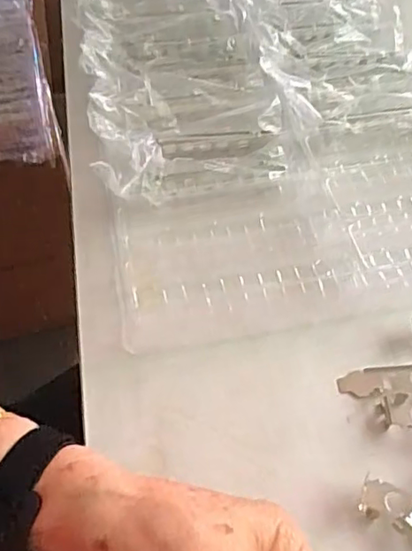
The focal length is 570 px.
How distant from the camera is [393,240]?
452 millimetres

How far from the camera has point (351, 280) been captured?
431 millimetres

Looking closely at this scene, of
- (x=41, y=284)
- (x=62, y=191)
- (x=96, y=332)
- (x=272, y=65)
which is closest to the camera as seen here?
(x=96, y=332)

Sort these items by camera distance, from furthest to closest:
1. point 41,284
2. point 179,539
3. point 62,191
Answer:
point 41,284
point 62,191
point 179,539

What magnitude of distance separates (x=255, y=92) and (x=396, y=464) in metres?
0.331

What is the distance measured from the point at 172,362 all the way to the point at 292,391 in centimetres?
8.2

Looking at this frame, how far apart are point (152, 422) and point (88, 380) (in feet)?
0.169

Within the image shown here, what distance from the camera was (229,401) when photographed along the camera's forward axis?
0.375 m

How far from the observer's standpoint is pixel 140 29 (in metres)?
0.576

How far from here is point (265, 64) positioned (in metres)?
0.519

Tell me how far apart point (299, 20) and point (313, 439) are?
443 millimetres

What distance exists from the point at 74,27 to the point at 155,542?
48.3 cm

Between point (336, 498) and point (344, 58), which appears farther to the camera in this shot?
point (344, 58)

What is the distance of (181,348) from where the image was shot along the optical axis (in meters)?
0.401

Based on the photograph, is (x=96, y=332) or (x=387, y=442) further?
(x=96, y=332)

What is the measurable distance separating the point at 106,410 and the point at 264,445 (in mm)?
102

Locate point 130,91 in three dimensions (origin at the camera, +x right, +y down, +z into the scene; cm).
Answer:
(-6.7, -16.5, 50.2)

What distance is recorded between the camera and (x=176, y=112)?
517 mm

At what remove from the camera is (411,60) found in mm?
548

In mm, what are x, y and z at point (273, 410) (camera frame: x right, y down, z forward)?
(44, 86, 372)

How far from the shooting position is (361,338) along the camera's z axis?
1.324 ft

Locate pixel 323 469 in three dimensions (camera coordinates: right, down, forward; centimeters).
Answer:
(7.2, 11.8, 35.4)

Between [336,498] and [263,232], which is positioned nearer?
[336,498]
